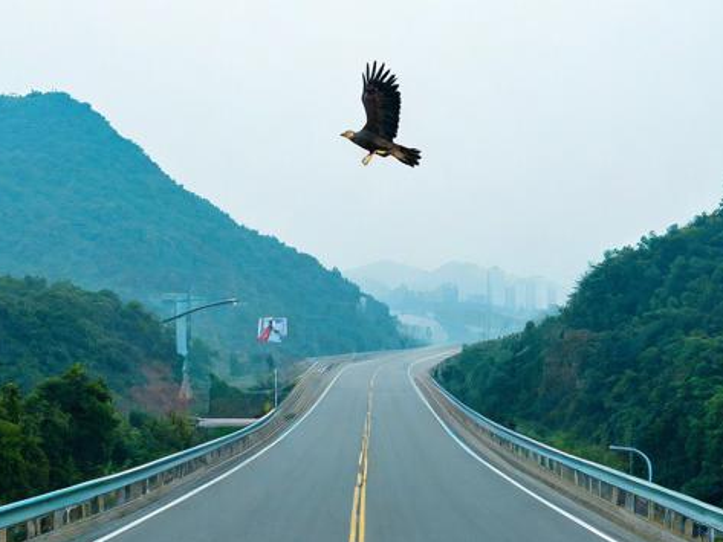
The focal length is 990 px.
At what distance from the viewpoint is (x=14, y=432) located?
29952mm

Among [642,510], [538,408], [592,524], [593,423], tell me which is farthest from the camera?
[538,408]

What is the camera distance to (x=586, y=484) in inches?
912

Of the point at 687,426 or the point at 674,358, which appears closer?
the point at 687,426

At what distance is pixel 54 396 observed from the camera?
38239 mm

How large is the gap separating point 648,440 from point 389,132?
4318 cm

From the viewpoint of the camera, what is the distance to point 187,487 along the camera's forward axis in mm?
22875

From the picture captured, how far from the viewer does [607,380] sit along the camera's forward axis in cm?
6539

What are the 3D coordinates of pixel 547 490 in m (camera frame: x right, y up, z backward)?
(4.30, -5.08, -22.83)

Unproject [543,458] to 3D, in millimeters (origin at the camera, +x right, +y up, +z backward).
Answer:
(5061, -5233, -27537)

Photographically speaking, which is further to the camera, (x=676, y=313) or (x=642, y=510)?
(x=676, y=313)

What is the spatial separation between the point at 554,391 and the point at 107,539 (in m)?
62.6

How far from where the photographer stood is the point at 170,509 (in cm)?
1877

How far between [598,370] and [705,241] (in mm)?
17078

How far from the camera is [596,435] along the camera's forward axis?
60.3 meters

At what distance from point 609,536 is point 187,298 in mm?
66107

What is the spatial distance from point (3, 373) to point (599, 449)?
137 feet

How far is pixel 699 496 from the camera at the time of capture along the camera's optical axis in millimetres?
41337

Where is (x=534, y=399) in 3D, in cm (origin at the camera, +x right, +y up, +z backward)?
(1361, -1012, -7796)

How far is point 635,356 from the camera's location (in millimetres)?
65987

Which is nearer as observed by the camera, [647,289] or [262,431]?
[262,431]

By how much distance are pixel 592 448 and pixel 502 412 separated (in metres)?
26.0

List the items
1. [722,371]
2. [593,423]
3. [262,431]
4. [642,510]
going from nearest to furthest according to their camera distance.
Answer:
[642,510] < [262,431] < [722,371] < [593,423]
